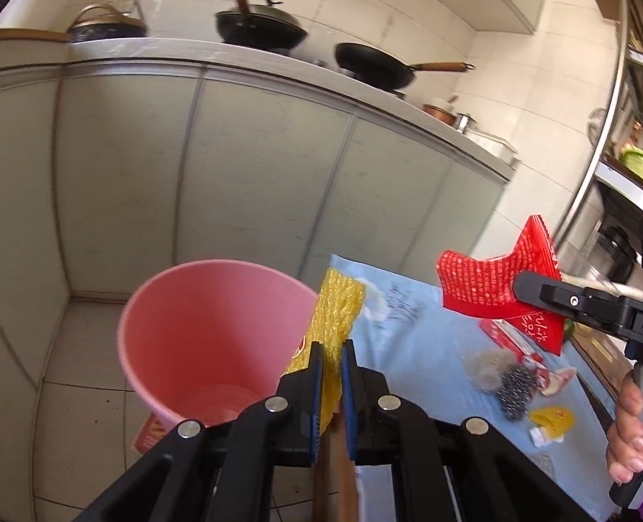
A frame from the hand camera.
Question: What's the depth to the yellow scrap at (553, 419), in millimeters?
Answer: 238

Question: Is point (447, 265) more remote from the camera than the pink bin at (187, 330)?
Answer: no

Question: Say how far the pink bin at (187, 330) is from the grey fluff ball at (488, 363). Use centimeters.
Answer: 38.6

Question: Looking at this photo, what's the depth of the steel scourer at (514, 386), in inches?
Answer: 10.0

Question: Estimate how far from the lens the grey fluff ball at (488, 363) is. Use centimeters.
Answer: 28.8

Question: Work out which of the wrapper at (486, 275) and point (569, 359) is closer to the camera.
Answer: wrapper at (486, 275)

